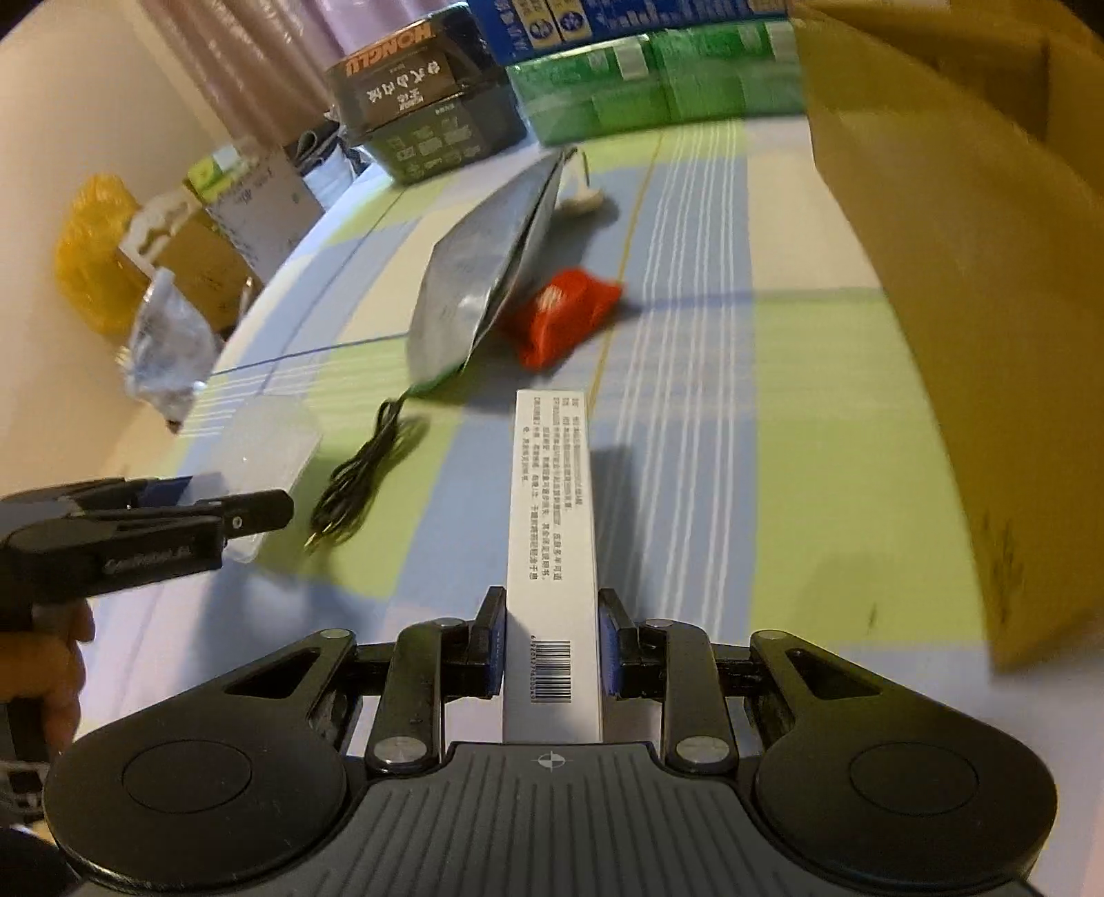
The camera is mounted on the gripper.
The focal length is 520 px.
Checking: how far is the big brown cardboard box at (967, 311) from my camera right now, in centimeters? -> roughly 11.5 centimeters
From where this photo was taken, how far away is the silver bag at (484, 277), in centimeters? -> roughly 24.8 centimeters
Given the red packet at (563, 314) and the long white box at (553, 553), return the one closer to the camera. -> the long white box
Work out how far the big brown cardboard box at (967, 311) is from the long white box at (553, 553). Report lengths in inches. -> roughly 5.8 inches
